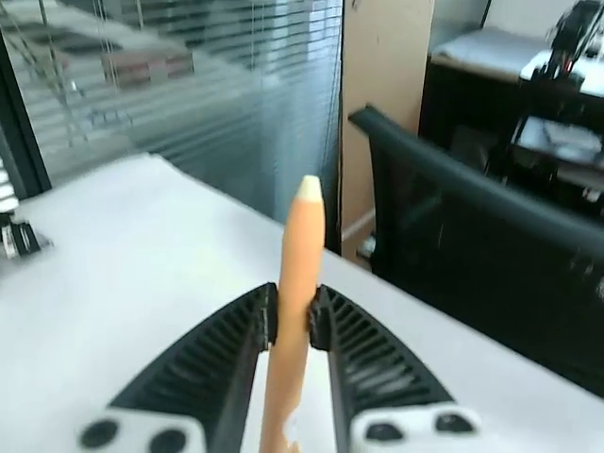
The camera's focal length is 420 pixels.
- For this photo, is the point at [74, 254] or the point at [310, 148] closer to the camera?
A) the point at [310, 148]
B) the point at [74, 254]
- B
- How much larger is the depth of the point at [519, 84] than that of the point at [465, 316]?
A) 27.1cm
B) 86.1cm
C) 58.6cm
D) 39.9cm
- D
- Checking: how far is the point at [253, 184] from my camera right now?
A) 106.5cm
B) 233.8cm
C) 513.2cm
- A
